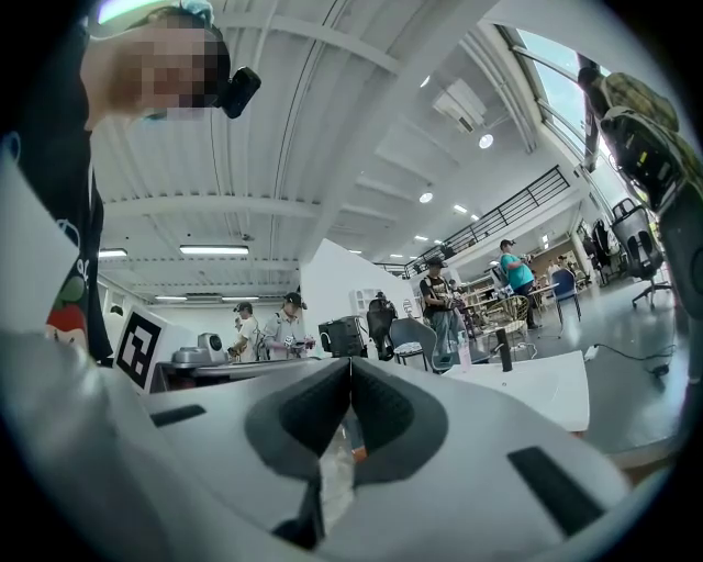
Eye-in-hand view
[request] Please verify whether the lens is less than 13ft from the surface at (425, 246).
[reply] no
[request] For this image, determine the depth of the surface at (320, 312). Round it.
[reply] 11ft
[request] Depth estimate for the surface at (398, 303), please. Round it.
[reply] 17ft
